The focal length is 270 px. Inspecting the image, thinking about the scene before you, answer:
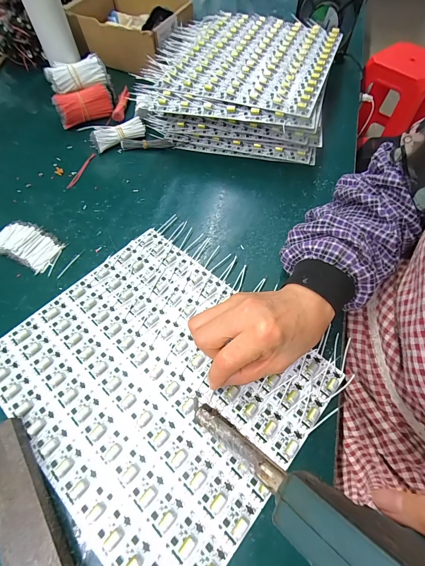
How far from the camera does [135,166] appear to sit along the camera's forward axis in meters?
0.441

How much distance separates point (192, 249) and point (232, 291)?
8.0cm

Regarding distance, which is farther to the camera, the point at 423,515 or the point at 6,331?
the point at 6,331

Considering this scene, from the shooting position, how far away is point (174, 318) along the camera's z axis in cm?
29.8

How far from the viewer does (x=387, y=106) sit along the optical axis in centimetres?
139.4

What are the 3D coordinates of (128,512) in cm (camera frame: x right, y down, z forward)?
(-6.7, 18.2, 21.3)

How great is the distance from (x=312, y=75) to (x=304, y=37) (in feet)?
0.406

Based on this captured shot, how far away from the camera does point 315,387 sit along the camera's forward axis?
262mm

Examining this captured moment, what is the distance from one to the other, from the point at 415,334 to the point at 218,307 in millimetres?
162

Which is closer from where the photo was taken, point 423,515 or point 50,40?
point 423,515

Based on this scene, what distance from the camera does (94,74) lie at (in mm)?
483

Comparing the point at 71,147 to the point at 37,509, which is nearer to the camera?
the point at 37,509

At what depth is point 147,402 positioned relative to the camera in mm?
254

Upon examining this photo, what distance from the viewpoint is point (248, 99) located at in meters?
0.389

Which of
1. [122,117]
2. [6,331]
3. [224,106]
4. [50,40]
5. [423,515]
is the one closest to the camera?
[423,515]

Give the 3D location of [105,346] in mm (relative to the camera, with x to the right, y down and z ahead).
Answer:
(-112, 67, 282)

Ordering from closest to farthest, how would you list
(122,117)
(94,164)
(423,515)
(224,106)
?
(423,515) → (224,106) → (94,164) → (122,117)

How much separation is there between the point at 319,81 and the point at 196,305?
39.4cm

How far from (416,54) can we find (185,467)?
5.604 feet

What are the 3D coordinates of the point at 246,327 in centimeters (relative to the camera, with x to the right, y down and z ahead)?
(2.7, 3.5, 21.0)

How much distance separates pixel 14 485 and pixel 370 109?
35.56 inches

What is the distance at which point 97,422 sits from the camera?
9.65 inches

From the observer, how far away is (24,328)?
292mm
